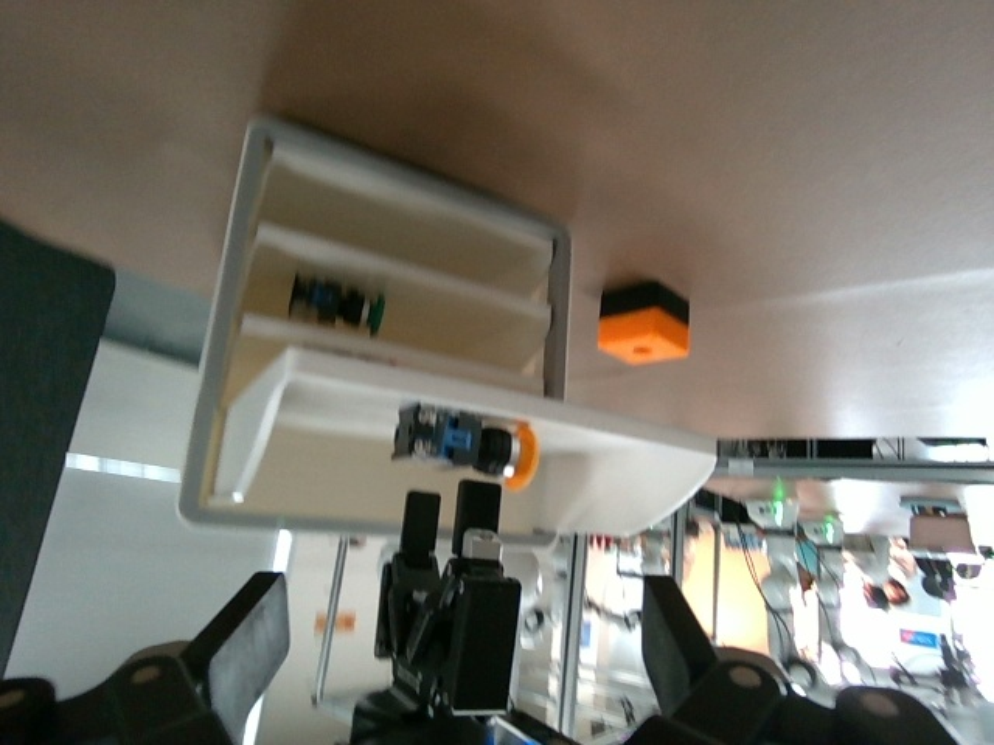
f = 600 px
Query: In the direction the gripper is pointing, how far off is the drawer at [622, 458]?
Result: 11.2 inches
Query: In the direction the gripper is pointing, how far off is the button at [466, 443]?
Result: 6.5 inches
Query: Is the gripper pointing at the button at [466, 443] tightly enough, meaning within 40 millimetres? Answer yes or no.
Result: yes
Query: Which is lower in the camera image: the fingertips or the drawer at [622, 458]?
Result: the fingertips
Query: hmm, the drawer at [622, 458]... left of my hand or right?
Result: right
